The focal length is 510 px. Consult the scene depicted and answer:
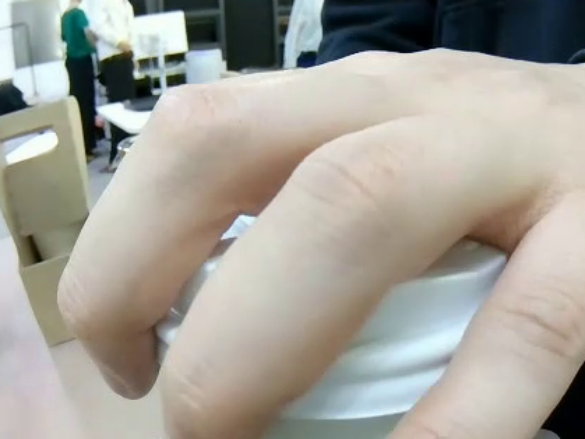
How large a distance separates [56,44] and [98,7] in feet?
7.588

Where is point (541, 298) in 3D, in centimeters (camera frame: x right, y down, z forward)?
(3.7, 1.1, 6.9)

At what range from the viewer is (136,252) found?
86 mm

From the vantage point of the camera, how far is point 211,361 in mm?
73

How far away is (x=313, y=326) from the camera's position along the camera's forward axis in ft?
0.235

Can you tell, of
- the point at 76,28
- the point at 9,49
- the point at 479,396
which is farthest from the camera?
the point at 9,49

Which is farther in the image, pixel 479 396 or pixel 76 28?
pixel 76 28

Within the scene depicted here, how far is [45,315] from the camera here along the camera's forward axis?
1.547 ft

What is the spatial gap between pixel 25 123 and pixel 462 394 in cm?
53.2

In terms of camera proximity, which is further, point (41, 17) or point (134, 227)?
point (41, 17)

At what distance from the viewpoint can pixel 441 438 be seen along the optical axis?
0.219ft

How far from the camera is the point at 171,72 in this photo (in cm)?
496.1

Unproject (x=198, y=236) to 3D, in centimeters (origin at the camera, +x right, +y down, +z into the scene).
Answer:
(-1.7, 0.3, 8.9)

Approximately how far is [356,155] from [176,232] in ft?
0.112

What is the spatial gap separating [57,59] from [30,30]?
0.537 meters

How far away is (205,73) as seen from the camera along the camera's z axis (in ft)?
14.146

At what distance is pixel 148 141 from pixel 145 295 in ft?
0.090

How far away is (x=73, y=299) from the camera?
88 millimetres

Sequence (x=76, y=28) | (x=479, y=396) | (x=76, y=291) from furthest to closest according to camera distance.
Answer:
(x=76, y=28) > (x=76, y=291) > (x=479, y=396)

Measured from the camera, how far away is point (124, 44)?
3.834m

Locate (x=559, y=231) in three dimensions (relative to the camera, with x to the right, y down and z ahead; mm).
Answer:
(43, 1, 74)

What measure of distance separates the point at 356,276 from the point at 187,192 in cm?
3.3

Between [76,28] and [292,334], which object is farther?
[76,28]
